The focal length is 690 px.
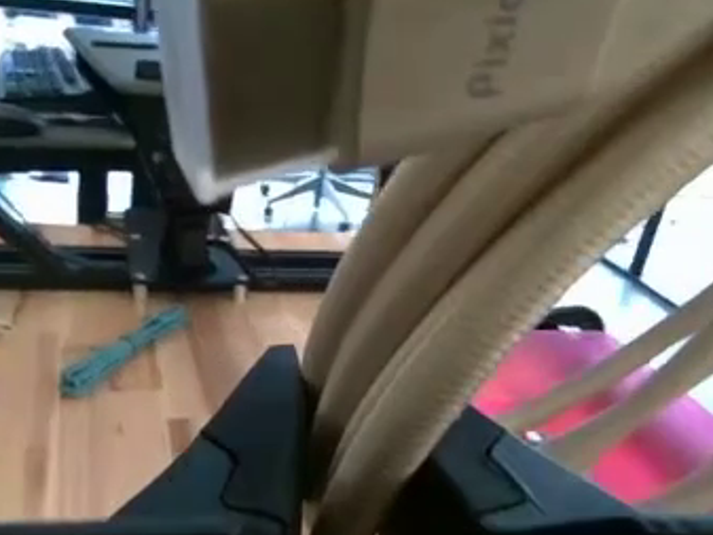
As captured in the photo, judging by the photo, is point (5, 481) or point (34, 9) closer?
point (5, 481)

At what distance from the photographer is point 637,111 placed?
0.068m

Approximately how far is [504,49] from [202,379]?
55.8cm

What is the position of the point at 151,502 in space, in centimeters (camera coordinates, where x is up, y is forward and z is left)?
(-2.1, 5.9, 1.8)

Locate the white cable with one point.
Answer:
(578, 151)

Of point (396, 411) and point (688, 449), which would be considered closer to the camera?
point (396, 411)

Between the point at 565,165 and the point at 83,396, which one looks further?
the point at 83,396

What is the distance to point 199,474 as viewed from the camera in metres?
0.065

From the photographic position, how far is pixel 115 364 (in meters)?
0.574

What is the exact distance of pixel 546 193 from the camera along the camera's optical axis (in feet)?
0.229

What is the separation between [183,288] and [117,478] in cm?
28.9

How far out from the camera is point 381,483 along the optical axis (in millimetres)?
77

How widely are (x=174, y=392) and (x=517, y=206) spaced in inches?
20.85

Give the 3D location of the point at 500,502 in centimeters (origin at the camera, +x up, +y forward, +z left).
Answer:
(-2.1, 6.2, -1.2)

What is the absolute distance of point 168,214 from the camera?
716 mm

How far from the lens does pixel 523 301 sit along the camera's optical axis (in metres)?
0.070

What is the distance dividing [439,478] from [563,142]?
0.035 m

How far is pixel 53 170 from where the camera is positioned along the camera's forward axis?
3.212ft
